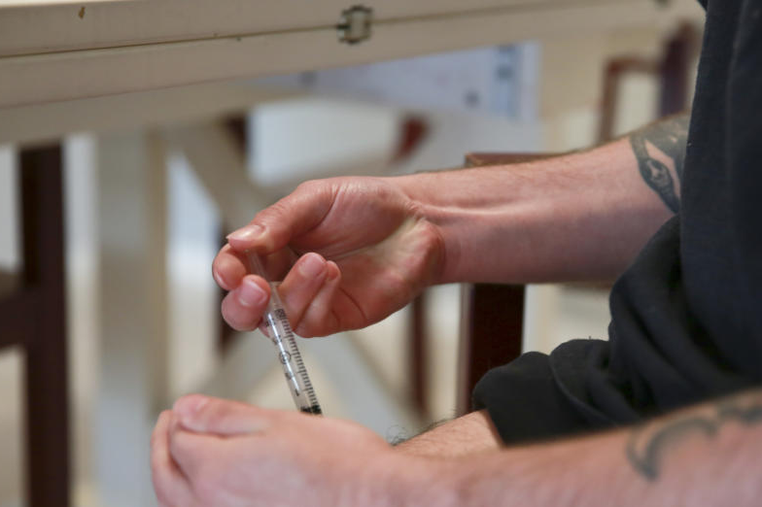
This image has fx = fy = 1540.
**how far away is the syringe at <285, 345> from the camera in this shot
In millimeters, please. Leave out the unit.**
670

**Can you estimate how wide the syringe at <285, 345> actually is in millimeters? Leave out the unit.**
9

